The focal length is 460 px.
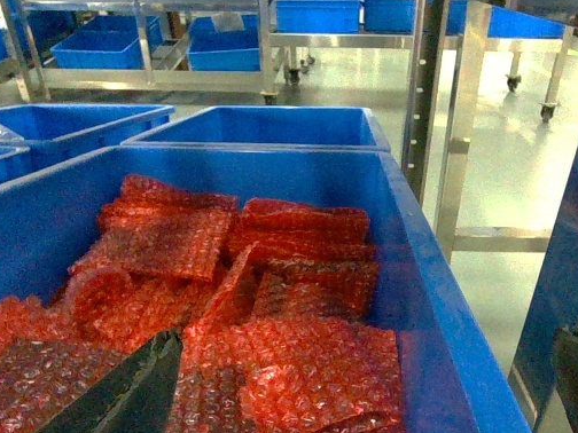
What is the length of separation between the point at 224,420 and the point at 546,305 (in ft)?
0.60

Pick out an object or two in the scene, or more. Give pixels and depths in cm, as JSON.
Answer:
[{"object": "large blue bin", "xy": [429, 305], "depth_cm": 20.8}]

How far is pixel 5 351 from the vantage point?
0.904 ft

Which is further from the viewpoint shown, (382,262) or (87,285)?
(382,262)

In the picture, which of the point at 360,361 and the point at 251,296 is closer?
the point at 360,361

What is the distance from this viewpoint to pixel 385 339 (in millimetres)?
292

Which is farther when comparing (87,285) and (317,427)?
(87,285)

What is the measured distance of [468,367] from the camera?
0.16m

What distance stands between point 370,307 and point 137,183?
0.30 meters

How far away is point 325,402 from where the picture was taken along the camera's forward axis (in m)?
0.23

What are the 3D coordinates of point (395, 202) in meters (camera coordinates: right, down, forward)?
(0.084, -0.011, 0.363)

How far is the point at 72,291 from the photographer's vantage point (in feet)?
1.17

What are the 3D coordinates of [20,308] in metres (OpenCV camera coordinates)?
(-0.189, 0.066, 0.333)

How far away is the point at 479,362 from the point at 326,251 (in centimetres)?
29.5

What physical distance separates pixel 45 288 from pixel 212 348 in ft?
0.73

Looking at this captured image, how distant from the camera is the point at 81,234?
0.49 m

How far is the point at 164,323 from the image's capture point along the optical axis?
0.35 metres

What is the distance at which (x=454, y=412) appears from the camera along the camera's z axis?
156 mm
